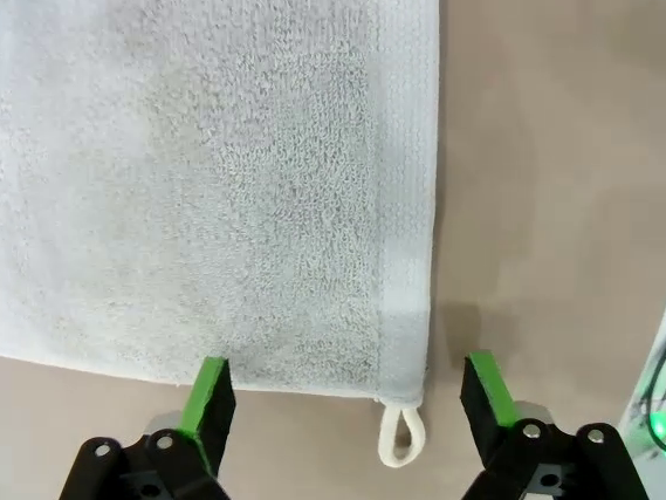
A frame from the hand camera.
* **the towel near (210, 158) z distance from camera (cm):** 13
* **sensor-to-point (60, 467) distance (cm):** 22
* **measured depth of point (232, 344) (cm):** 16
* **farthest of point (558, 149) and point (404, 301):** point (404, 301)
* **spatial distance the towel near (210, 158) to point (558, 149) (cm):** 11
